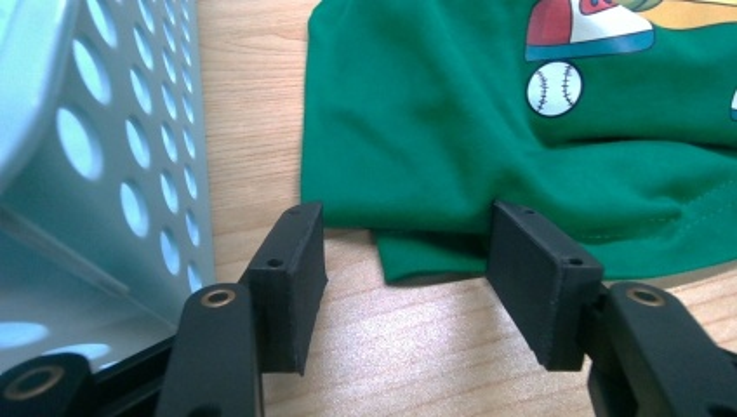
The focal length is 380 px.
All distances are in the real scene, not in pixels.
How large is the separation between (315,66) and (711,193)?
0.456ft

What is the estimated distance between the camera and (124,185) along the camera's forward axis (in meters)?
0.060

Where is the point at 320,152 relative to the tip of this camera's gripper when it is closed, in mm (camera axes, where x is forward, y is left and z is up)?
(8, 25, 26)

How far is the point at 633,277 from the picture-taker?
9.4cm

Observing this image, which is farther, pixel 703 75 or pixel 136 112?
pixel 703 75

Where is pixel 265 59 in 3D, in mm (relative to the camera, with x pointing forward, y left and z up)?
(168, 46, 67)

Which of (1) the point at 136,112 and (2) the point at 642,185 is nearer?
(1) the point at 136,112

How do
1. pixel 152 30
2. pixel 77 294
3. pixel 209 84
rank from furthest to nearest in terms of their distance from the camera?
pixel 209 84 > pixel 152 30 > pixel 77 294

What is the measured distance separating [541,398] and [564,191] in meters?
0.054

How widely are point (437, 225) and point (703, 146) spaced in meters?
0.085

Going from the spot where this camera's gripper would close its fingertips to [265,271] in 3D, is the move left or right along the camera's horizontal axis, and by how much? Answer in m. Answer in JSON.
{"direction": "left", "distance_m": 0.028}

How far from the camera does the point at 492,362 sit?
0.102 m

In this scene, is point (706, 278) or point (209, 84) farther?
point (209, 84)

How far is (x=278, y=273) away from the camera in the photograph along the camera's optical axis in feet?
0.219

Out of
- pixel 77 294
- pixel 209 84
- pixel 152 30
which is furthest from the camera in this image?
pixel 209 84

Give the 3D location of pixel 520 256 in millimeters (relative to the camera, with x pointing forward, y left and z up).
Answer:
(81, -33, -10)

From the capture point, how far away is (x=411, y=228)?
0.334ft

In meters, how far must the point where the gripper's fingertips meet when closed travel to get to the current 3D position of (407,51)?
0.056

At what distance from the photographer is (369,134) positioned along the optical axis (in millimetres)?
117

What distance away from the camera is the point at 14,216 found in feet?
0.114

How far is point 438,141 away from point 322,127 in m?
0.045

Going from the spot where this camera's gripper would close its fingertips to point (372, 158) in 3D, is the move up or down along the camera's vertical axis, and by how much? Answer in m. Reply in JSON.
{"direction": "up", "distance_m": 0.022}

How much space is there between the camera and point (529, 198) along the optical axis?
0.316 feet

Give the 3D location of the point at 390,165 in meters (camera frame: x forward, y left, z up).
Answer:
(0.108, -0.006, 0.012)

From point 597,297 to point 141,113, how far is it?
0.295ft

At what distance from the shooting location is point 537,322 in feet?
0.244

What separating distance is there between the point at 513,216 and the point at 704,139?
0.071 meters
